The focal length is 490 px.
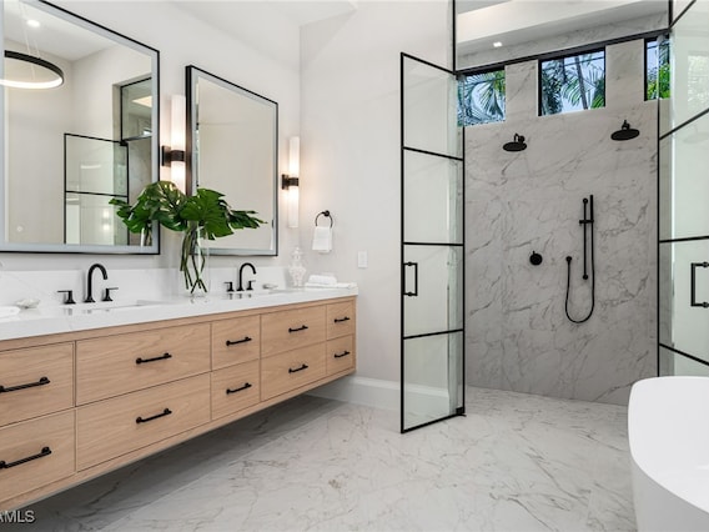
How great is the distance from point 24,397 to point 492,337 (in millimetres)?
3602

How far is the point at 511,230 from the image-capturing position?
4303 mm

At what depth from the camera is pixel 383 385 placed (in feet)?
12.4

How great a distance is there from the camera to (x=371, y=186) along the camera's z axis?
3.84m

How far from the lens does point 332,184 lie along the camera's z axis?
13.1ft

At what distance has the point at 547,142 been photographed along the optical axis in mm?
4122

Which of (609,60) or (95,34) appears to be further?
(609,60)

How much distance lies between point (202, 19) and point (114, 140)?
1.15 m

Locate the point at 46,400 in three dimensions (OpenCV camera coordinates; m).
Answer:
(-1.11, 0.49, 1.77)

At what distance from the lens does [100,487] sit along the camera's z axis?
2426 millimetres

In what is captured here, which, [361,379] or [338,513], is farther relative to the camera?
[361,379]

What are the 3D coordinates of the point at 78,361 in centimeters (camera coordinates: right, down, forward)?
(-106, 36, 187)

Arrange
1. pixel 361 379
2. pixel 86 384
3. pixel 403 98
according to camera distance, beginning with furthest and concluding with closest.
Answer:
pixel 361 379 > pixel 403 98 > pixel 86 384

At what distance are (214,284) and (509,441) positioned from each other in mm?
2170

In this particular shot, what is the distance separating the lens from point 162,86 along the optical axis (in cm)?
302

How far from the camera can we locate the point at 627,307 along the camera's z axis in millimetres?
3842

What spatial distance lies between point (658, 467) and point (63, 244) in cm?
291

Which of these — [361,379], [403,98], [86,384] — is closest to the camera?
[86,384]

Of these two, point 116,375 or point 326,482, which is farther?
point 326,482

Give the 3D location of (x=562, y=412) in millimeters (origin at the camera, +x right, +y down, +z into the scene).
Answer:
(1549, 1093, 3702)

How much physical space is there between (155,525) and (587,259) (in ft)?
11.5

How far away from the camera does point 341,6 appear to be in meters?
3.89

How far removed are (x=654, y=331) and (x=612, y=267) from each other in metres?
0.56
